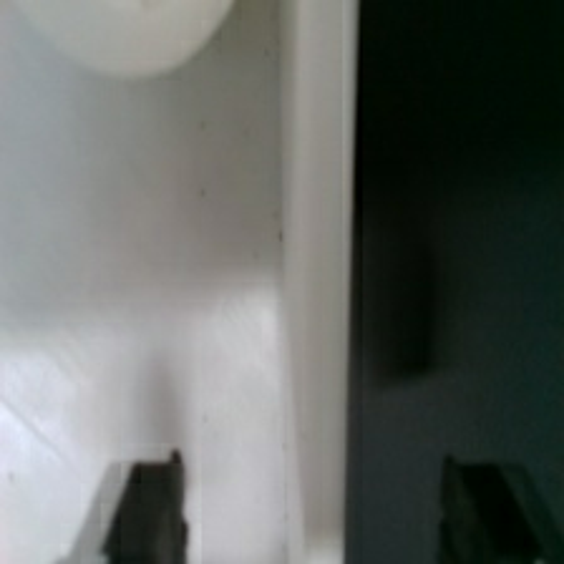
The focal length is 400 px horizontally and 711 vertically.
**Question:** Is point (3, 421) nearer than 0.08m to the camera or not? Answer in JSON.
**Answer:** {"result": false}

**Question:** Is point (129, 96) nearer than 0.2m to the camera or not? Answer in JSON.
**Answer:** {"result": true}

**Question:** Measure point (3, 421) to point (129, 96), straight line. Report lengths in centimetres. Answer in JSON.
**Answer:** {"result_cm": 7.2}

